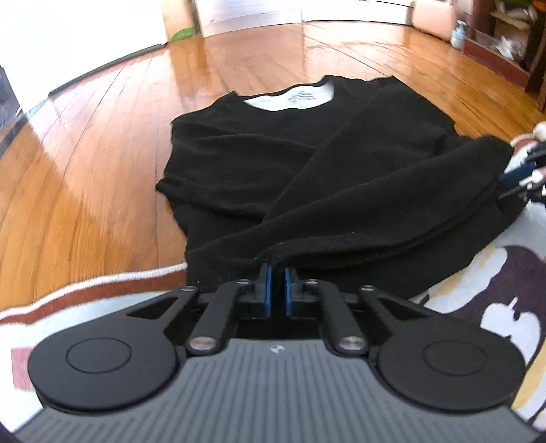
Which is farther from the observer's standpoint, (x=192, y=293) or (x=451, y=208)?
(x=451, y=208)

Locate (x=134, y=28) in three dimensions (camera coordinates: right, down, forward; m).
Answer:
(-0.590, -0.797, 0.733)

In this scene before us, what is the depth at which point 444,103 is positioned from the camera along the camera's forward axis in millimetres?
369

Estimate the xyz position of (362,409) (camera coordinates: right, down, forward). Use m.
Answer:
(0.019, 0.041, 0.040)

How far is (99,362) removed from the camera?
0.047 meters

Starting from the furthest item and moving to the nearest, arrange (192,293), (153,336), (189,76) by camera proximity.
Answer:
(189,76) > (192,293) > (153,336)

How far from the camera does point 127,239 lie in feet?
0.752

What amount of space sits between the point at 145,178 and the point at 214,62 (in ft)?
1.324

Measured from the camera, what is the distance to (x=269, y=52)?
1.780ft

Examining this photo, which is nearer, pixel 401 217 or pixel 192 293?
pixel 192 293

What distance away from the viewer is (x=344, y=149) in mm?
250

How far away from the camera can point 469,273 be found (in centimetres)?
16.7

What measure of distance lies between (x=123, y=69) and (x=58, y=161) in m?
0.525

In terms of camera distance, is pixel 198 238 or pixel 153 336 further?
pixel 198 238

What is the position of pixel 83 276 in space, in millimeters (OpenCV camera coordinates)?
(-195, 61, 203)

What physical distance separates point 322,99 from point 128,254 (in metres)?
0.320

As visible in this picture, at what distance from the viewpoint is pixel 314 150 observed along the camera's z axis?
0.254m

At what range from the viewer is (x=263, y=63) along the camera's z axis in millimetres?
487

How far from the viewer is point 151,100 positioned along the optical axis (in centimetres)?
42.3

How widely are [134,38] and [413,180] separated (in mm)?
1172

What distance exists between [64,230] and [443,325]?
14.43 inches

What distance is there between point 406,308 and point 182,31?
118.5 centimetres

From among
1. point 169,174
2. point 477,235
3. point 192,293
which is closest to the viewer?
point 192,293
